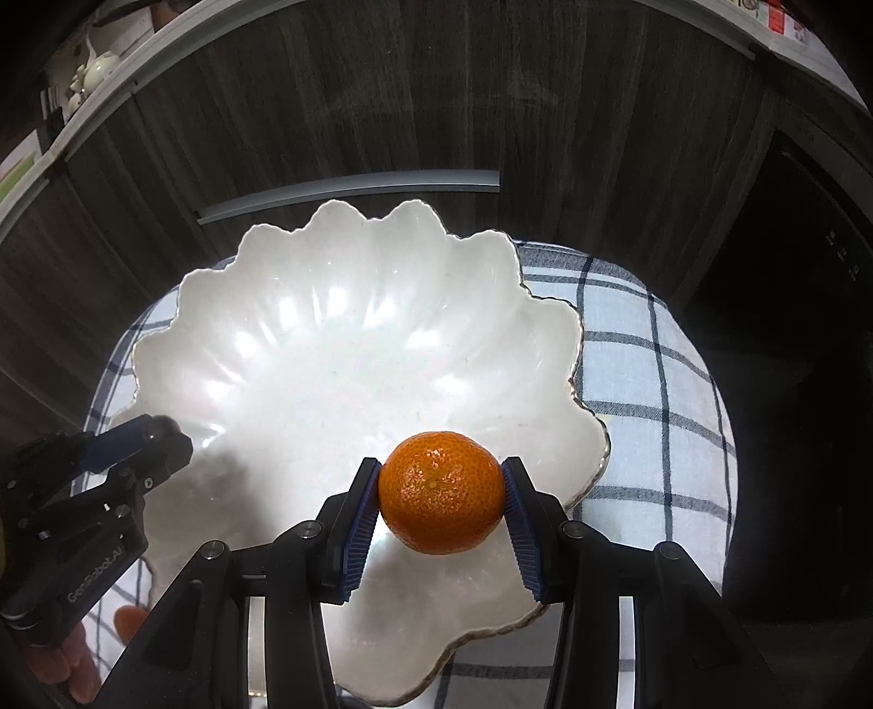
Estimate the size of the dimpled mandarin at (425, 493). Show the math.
Actual span ≈ 4.0 cm
Endpoints: (378, 493), (503, 493)
Apparent span = 503 − 378 = 125 px
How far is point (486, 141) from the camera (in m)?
0.375
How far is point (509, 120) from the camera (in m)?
0.341
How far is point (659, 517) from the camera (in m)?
0.153
